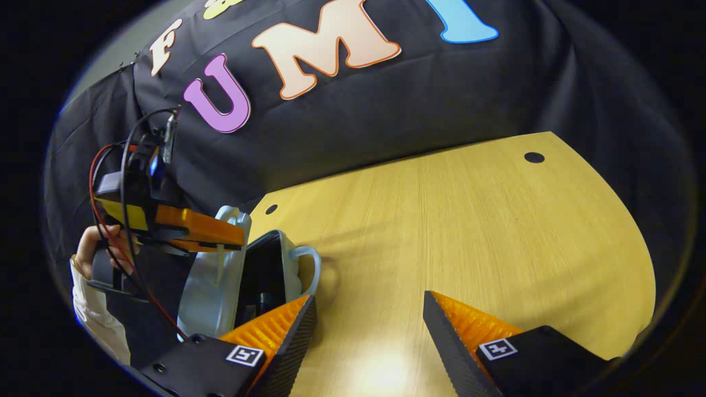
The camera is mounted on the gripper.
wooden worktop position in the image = 476,228
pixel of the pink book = not in this picture
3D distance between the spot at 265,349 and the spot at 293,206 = 26.3 in
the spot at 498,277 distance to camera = 10.6 in
